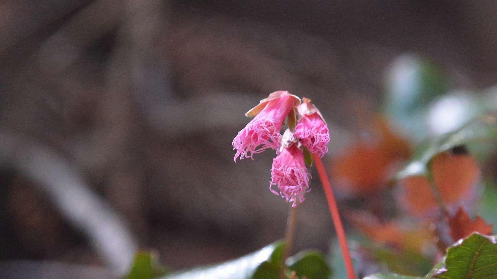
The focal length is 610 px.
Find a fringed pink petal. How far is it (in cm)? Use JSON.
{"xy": [290, 175], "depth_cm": 12.5}
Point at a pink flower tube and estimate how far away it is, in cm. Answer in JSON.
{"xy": [264, 125], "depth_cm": 12.5}
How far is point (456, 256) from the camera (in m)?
0.12
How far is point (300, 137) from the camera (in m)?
0.12
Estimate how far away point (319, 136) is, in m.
0.12
